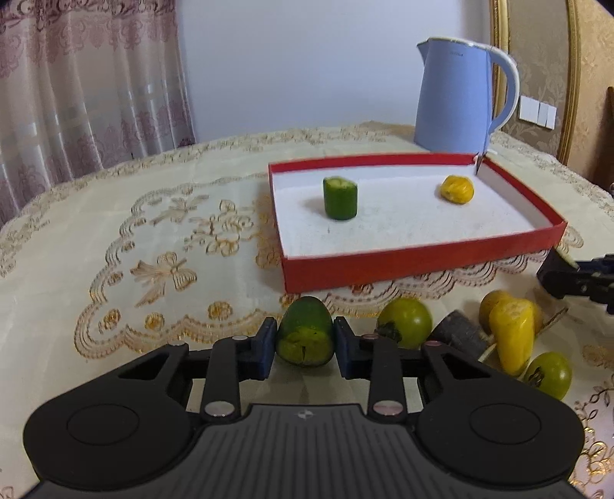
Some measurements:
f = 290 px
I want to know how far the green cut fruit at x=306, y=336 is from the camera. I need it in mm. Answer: 128 mm
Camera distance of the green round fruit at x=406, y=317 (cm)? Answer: 15.2 cm
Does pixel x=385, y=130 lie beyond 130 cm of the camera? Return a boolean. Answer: False
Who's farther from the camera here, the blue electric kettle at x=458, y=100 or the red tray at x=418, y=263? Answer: The blue electric kettle
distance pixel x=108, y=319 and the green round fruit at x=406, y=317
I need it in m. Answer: 0.221 m
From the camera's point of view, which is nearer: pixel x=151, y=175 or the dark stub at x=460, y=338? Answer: The dark stub at x=460, y=338
